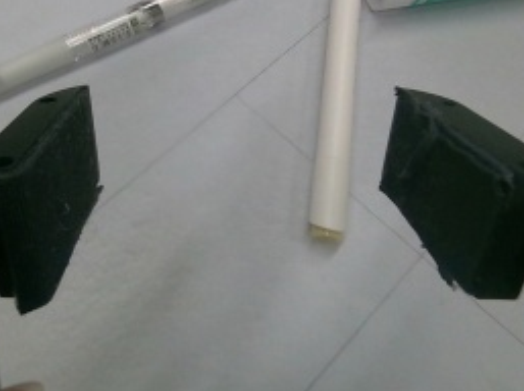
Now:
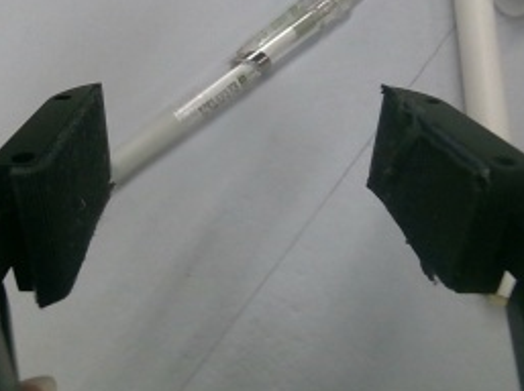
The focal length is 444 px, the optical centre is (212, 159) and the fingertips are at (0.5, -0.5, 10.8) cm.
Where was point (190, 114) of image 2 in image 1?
[79, 44]
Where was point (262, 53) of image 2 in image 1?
[157, 5]
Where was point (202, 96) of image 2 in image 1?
[95, 31]
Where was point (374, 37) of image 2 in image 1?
[260, 12]
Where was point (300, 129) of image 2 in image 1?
[178, 75]
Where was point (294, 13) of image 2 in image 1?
out of view
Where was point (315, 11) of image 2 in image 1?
out of view
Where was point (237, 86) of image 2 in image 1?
[128, 27]
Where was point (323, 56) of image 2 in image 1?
[213, 20]
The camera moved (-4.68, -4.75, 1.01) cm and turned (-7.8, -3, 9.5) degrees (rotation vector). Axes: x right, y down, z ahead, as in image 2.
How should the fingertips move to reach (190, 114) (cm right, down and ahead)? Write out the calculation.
Same point in image 1: (79, 44)
Lens distortion: small
Corrected for the turn = (79, 44) rotated by (7.8, 3, -9.5) degrees = (76, 2)
Disparity in x = 76 - 190 = -114 px
Pixels from centre = 76 - 212 = -136 px
Depth = (focal length * move right - pixels from centre * move ahead) / disparity = (444 * (-4.68) - (-136) * 1.01) / (-114) = (-2077.92 - (-137.36)) / (-114) = -1940.56 / (-114) = 17.0 cm
Right of the camera = (x - centre x) * depth / focal length = (190 - 212) * 17.0 / 444 = -0.8 cm
Down from the camera = (y - centre y) * depth / focal length = (114 - 159) * 17.0 / 444 = -1.7 cm
From the fingertips = (right, down, depth) - fingertips = (-0.8, -1.7, 17.0) - (0.5, -0.5, 10.8) = (-1.3, -1.2, 6.2) cm
Would closing now pinch that exact spot? no
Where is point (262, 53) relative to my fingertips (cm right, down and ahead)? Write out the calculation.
Same point in image 1: (157, 5)
Lens distortion: small
Corrected for the turn = (157, 5) rotated by (7.8, 3, -9.5) degrees = (147, -55)
Disparity in x = 147 - 262 = -115 px
Pixels from centre = 147 - 212 = -65 px
Depth = (focal length * move right - pixels from centre * move ahead) / disparity = (444 * (-4.68) - (-65) * 1.01) / (-115) = (-2077.92 - (-65.65)) / (-115) = -2012.27 / (-115) = 17.5 cm
Right of the camera = (x - centre x) * depth / focal length = (262 - 212) * 17.5 / 444 = 2.0 cm
Down from the camera = (y - centre y) * depth / focal length = (53 - 159) * 17.5 / 444 = -4.2 cm
From the fingertips = (right, down, depth) - fingertips = (2.0, -4.2, 17.5) - (0.5, -0.5, 10.8) = (1.5, -3.7, 6.7) cm
Would closing now pinch that exact spot? no
